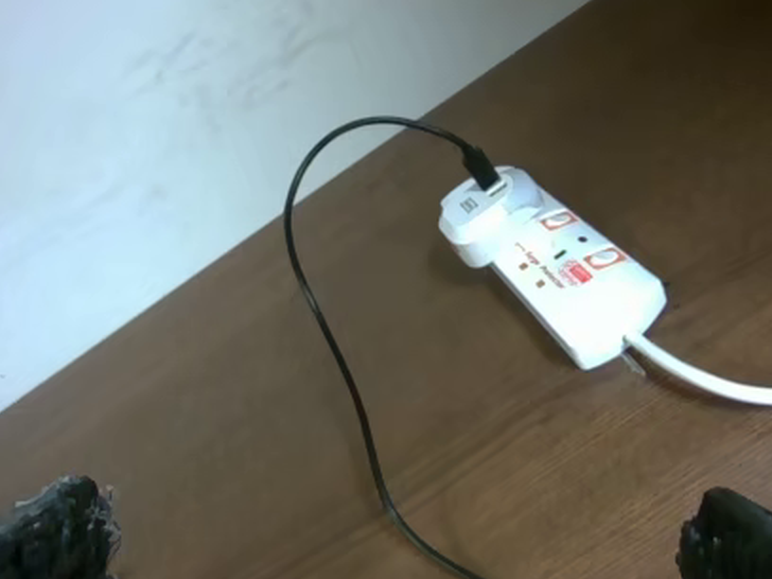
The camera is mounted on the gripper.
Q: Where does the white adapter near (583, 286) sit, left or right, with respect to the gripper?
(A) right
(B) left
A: A
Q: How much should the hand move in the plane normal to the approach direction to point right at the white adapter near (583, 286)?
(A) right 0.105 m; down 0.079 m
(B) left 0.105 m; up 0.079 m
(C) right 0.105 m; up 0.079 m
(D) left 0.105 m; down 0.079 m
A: A
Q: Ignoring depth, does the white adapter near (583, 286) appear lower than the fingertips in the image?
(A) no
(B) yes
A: A
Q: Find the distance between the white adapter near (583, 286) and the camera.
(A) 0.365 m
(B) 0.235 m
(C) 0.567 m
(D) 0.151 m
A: A
